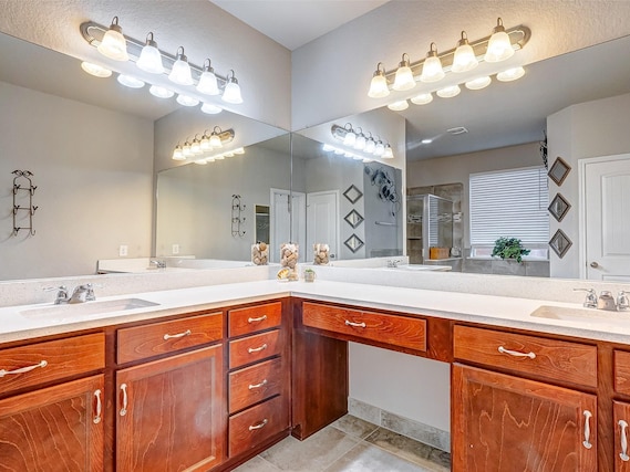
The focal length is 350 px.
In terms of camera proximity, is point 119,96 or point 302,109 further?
point 302,109

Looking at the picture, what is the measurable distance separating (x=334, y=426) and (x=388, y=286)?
0.91 m

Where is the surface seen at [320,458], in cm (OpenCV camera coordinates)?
(3, 115, 181)

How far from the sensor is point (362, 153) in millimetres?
2440

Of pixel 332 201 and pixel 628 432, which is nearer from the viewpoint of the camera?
pixel 628 432

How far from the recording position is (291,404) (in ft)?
6.38

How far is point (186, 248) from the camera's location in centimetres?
223

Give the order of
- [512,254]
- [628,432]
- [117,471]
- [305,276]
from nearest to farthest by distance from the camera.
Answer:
[628,432] < [117,471] < [512,254] < [305,276]

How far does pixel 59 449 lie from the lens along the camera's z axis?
3.87 feet

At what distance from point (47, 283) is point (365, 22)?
2.39m

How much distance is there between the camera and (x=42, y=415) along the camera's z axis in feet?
3.77

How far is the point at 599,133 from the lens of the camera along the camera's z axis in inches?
59.5

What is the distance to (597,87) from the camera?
1.52 m

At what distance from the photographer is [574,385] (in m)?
1.09

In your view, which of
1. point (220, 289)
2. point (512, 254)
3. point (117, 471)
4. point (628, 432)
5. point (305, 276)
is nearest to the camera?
point (628, 432)

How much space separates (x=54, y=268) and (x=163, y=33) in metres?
1.41

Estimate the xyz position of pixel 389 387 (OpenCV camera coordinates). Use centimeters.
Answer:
(45, 91, 208)

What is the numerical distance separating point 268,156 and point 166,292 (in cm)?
129

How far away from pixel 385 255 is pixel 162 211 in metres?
1.39

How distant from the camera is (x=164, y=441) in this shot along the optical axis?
143 centimetres

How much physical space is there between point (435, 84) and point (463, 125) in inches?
11.8

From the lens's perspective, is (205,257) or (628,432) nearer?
(628,432)

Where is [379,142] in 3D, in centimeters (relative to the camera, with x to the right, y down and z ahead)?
(43, -63, 232)
